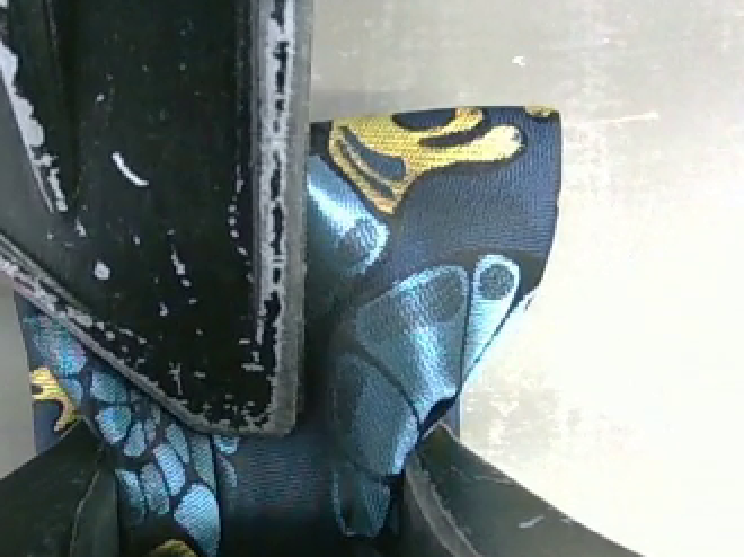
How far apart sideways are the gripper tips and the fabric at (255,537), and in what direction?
Left by 0.1 centimetres.

